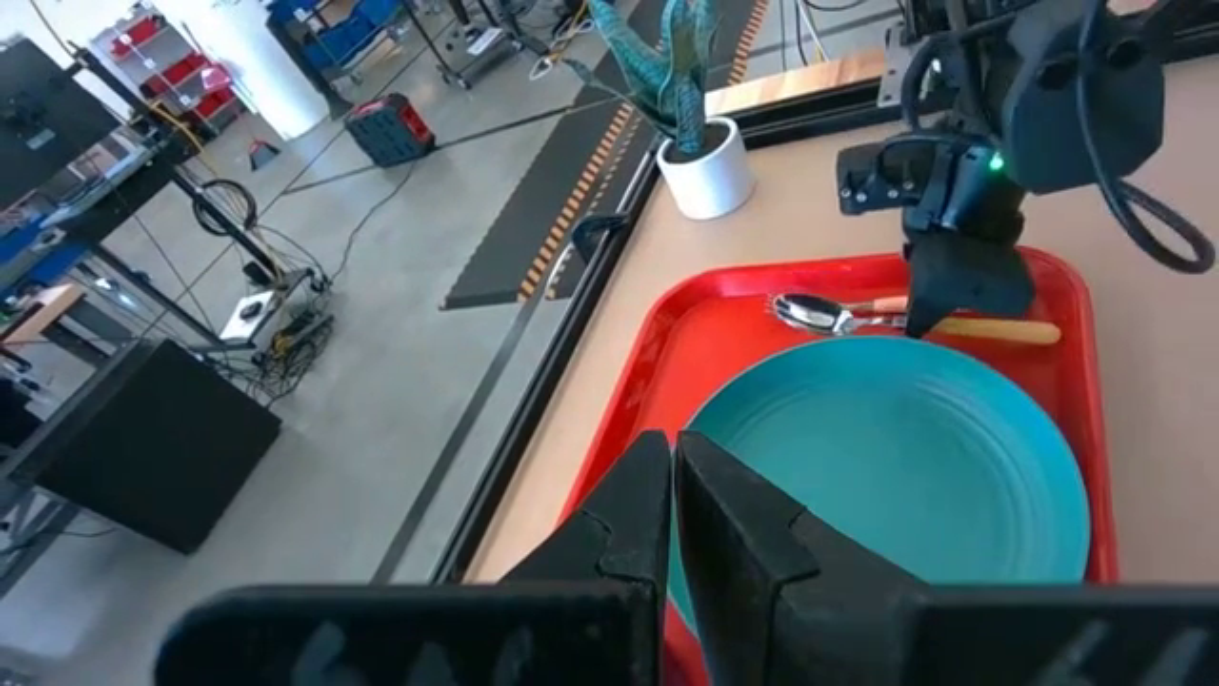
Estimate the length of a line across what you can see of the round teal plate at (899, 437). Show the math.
Real size: about 22.9 cm
Edges: (770, 358), (1085, 555)
Size in the image = sqrt((1085 - 770)^2 + (555 - 358)^2) = 372 px
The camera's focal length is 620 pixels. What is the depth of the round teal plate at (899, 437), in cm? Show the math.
Distance = focal length * real size / size in the image = 620 * 22.9 / 372 = 38.2 cm
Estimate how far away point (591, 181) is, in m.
2.95
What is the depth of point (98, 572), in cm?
267.0
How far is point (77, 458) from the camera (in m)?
2.17
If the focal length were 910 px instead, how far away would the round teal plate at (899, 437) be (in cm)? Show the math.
Distance = focal length * real size / size in the image = 910 * 22.9 / 372 = 56.0 cm
